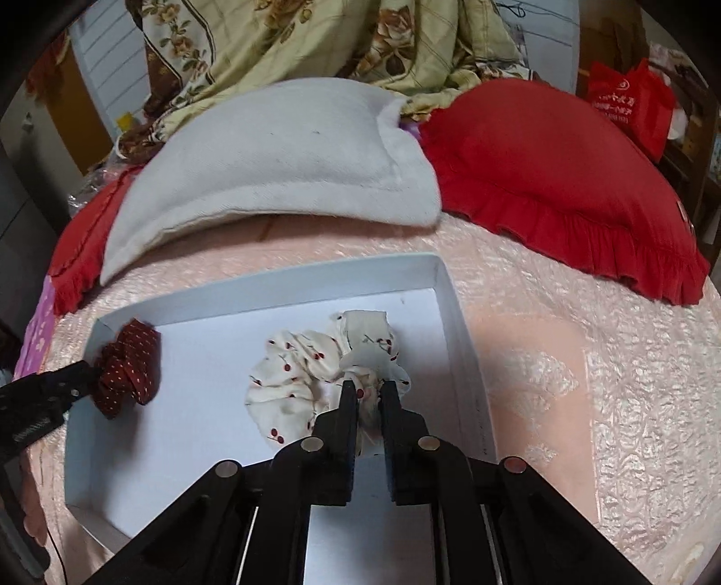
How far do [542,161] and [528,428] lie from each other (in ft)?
0.692

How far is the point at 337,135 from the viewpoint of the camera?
0.571 ft

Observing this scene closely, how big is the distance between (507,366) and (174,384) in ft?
0.753

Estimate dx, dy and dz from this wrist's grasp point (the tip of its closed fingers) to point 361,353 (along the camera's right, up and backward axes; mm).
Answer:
(-2, 21, -1)

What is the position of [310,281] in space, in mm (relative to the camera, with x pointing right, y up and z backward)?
(-34, 24, -176)

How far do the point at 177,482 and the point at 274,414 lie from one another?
0.104m

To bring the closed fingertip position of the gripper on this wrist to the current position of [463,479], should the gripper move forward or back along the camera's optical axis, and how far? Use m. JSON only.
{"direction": "back", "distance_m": 0.070}

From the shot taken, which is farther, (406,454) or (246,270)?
(246,270)

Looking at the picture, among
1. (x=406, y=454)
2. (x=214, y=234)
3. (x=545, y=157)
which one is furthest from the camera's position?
(x=214, y=234)

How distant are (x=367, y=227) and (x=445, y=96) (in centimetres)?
56.5

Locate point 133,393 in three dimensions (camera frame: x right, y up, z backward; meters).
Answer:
(-0.177, -0.057, -0.154)

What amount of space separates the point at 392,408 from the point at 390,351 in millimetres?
39

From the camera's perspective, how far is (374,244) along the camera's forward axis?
207 millimetres

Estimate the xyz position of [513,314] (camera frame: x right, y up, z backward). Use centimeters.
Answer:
(9.7, 0.3, -16.2)

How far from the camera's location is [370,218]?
18.3 cm

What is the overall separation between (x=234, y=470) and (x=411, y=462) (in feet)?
0.162

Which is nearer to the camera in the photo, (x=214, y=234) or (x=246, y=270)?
(x=246, y=270)

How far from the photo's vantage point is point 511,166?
0.617ft

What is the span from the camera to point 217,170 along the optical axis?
18.2cm

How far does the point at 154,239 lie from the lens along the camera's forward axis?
208mm

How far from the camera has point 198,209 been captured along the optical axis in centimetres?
18.9

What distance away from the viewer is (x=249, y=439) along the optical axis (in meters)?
0.145

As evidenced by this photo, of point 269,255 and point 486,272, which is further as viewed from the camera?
point 269,255

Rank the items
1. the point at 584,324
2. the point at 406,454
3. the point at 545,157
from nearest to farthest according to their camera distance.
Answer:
the point at 406,454 < the point at 584,324 < the point at 545,157

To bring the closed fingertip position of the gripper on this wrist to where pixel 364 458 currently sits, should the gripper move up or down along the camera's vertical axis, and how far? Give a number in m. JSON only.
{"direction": "down", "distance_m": 0.037}

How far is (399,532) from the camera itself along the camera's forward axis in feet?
0.359

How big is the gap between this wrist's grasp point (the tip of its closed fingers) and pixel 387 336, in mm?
30
